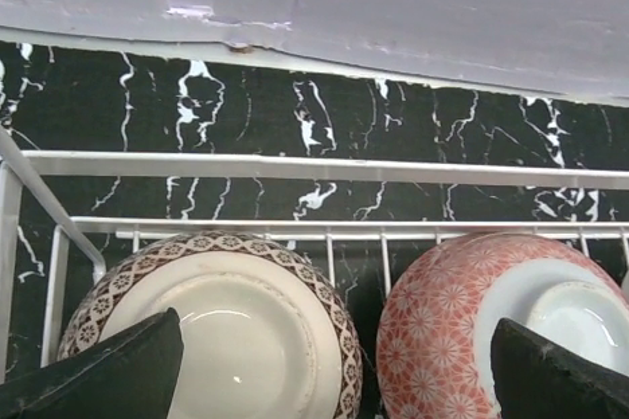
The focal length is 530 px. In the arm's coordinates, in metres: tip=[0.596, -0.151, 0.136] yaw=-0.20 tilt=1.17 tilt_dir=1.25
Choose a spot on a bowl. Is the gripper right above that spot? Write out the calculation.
Bowl: at (266, 395)
Going straight down, the gripper lands at: (322, 337)
Error right in the image ~ -0.018 m
Error up in the image ~ -0.018 m
Image right, in the arm's axes = (cos(yaw), sin(yaw)) = (cos(-0.20), sin(-0.20)) = (0.980, -0.199)
Image up, in the arm's axes = (-sin(yaw), cos(yaw)) = (0.199, 0.980)
Move = error right * image right + error up * image up = -0.018 * (0.980, -0.199) + (-0.018) * (0.199, 0.980) = (-0.021, -0.014) m
Goal = tip + move = (0.596, -0.151) + (-0.021, -0.014) = (0.575, -0.165) m
Distance to move = sqrt((-0.021)**2 + (-0.014)**2) = 0.025 m
Lined up (within 0.02 m)? 0.025 >= 0.02, so no
